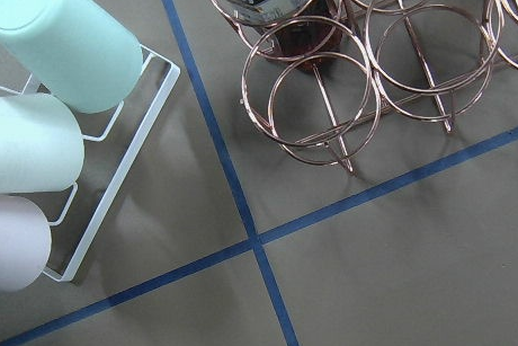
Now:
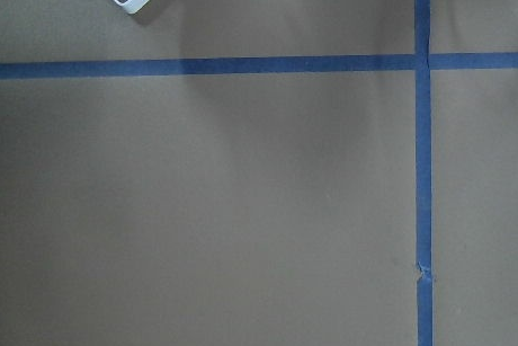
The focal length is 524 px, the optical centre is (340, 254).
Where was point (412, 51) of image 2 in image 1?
[246, 237]
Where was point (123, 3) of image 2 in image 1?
[62, 277]
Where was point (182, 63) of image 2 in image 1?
[109, 300]
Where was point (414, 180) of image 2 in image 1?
[278, 323]
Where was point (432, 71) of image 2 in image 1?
[264, 245]
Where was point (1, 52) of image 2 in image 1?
[5, 332]
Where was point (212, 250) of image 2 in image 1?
out of view
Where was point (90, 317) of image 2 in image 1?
out of view
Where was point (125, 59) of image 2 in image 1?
[74, 310]
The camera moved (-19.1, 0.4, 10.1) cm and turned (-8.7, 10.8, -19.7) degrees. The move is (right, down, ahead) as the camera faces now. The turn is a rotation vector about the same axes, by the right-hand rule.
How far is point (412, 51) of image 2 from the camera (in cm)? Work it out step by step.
In image 1: (246, 237)
Lens distortion: small
With the camera's turn undone = (246, 237) rotated by (8.7, -10.8, 19.7) degrees = (164, 104)
Disparity in x = 164 - 412 = -248 px
Pixels from centre = 164 - 340 = -176 px
Depth = (focal length * move right - pixels from centre * move ahead) / disparity = (524 * (-19.1) - (-176) * 10.1) / (-248) = (-10008.4 - (-1777.6)) / (-248) = -8230.8 / (-248) = 33.2 cm
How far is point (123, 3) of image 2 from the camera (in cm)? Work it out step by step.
In image 1: (62, 277)
Lens distortion: small
With the camera's turn undone = (62, 277) rotated by (8.7, -10.8, 19.7) degrees = (-61, 67)
Disparity in x = -61 - 123 = -184 px
Pixels from centre = -61 - 340 = -401 px
Depth = (focal length * move right - pixels from centre * move ahead) / disparity = (524 * (-19.1) - (-401) * 10.1) / (-184) = (-10008.4 - (-4050.1)) / (-184) = -5958.3 / (-184) = 32.4 cm
